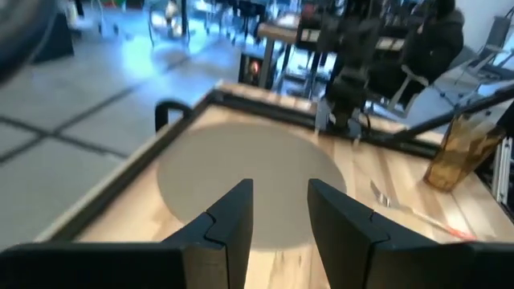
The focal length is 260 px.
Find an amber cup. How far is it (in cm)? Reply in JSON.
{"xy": [468, 144], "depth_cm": 51.0}
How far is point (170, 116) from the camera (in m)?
0.668
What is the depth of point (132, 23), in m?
4.341
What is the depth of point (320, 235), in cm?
9.1
